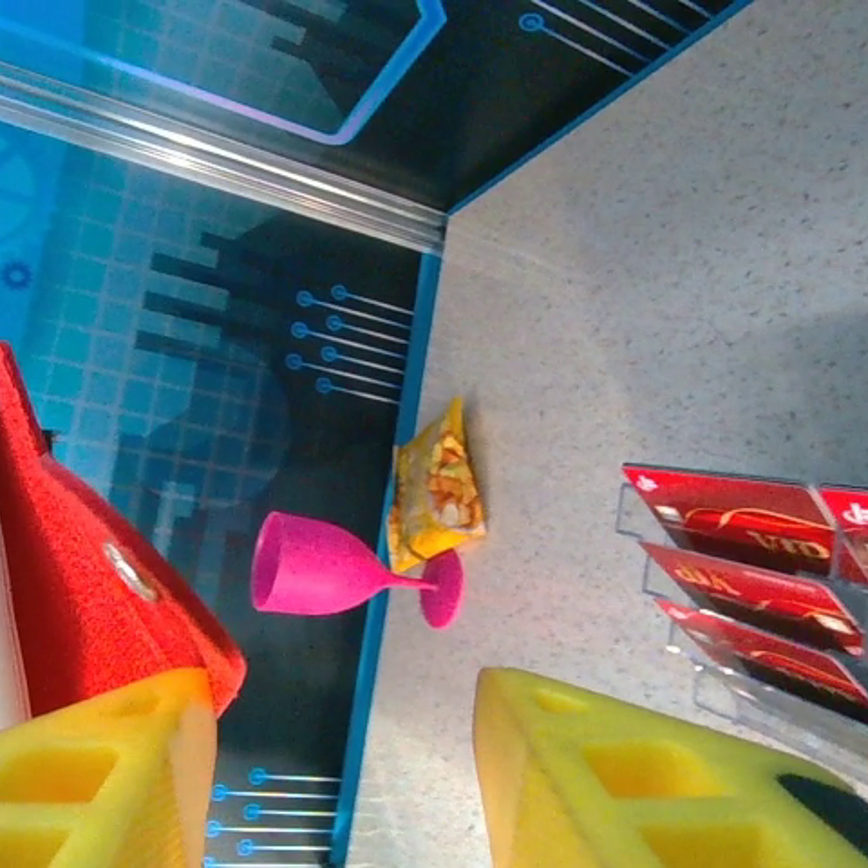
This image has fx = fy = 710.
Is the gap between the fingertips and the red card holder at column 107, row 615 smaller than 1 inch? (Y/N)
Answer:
N
